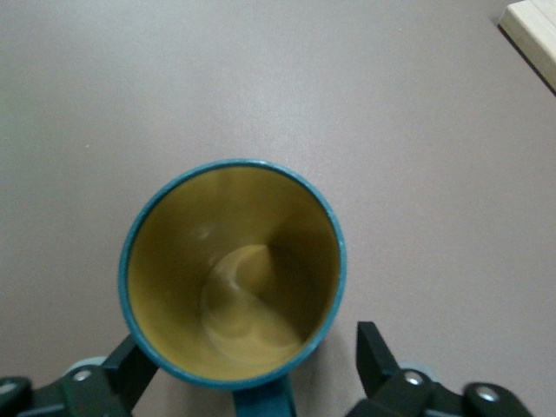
which way should the gripper go, right or left, to line up with the cup at (232, 273)?
A. left
B. right
A.
In this photo, would you say the small handle at (269, 400) is down or up from the cup at (232, 273)?
A. up
B. down
B.
do the fingertips undershoot the cup at (232, 273) when the gripper goes 9 cm forward?
A. Yes
B. No
B.
